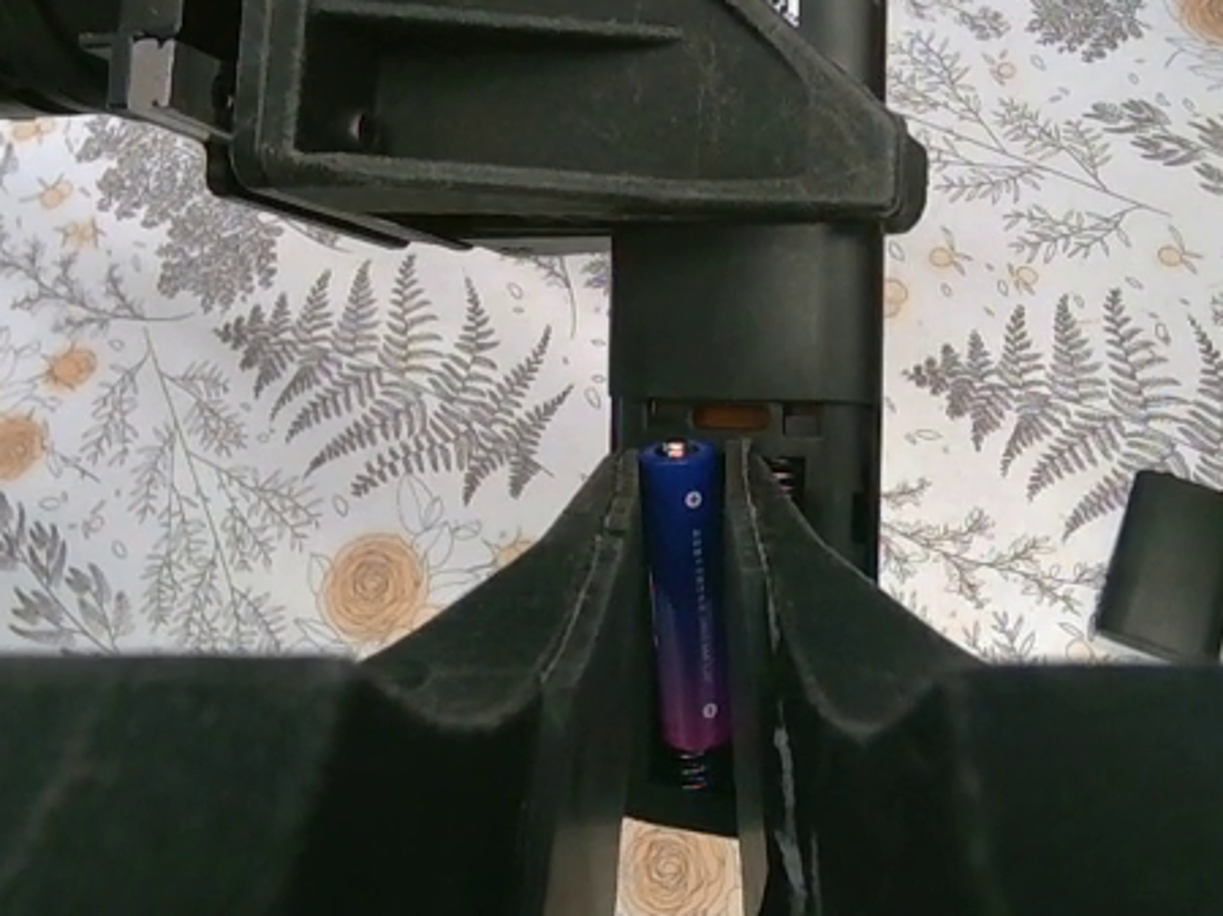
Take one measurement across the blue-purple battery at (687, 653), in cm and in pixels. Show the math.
Physical size ≈ 4.7 cm
Edge pixels: (678, 441), (693, 786)
Size in pixels = √((693 − 678)² + (786 − 441)²) = 345 px
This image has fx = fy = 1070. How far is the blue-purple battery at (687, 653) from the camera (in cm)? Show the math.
Distance from the camera = focal length × physical size / size in pixels = 1070 × 4.7 / 345 = 14.6 cm
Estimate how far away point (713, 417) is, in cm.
14.8
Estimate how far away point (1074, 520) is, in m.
0.377
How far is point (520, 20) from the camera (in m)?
0.141
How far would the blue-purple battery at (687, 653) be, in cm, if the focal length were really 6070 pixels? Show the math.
Distance from the camera = focal length × physical size / size in pixels = 6070 × 4.7 / 345 = 82.7 cm
